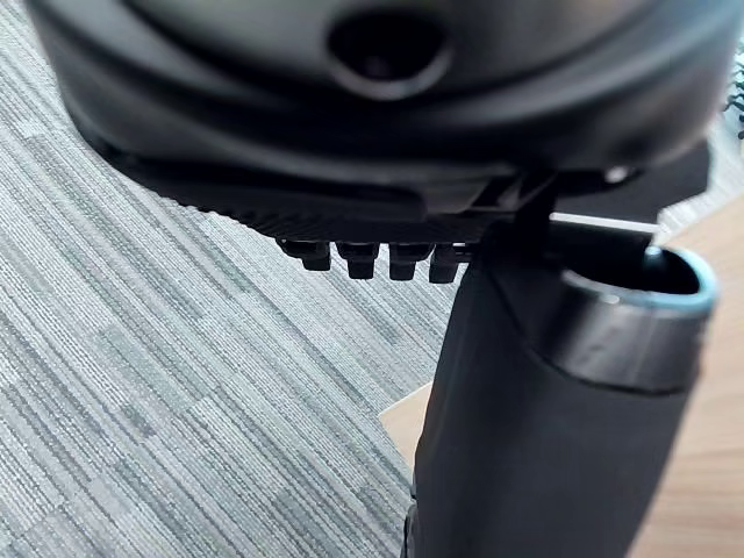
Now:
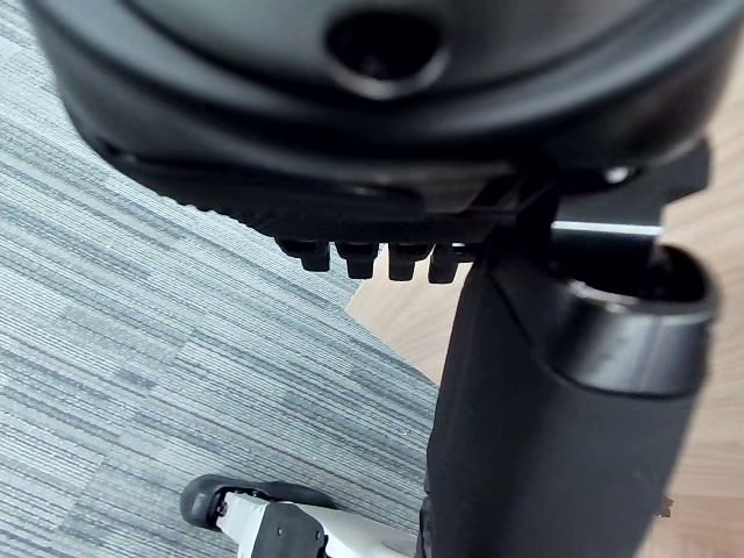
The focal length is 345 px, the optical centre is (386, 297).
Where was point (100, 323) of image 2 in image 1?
[133, 350]
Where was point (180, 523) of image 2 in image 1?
out of view
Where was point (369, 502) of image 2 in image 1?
out of view
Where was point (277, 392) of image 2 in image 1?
[273, 486]
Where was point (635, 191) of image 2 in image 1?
on the gripper
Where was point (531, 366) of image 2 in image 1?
on the gripper
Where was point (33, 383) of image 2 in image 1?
[39, 390]
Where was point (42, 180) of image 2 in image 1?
[146, 204]
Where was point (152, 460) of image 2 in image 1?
[111, 523]
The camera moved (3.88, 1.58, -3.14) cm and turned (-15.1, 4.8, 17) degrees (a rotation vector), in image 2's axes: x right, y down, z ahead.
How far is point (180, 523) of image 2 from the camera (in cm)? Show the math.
Same point in image 1: out of view, so can't triangulate
Depth ≈ 42.2 cm
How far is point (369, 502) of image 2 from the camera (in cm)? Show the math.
Same point in image 1: out of view, so can't triangulate
Depth ≈ 49.9 cm
